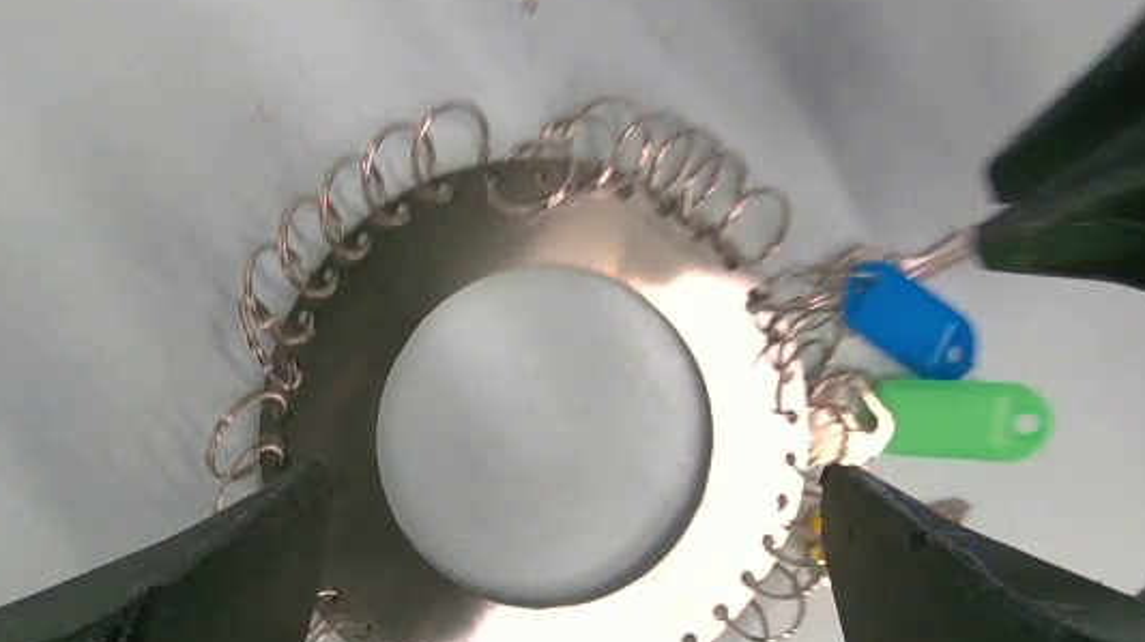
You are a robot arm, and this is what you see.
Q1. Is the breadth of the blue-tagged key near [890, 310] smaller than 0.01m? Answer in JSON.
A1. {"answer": false}

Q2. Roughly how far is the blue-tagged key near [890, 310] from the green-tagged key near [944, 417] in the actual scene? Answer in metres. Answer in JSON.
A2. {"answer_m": 0.034}

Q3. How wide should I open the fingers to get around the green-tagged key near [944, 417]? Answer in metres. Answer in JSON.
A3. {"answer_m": 0.022}

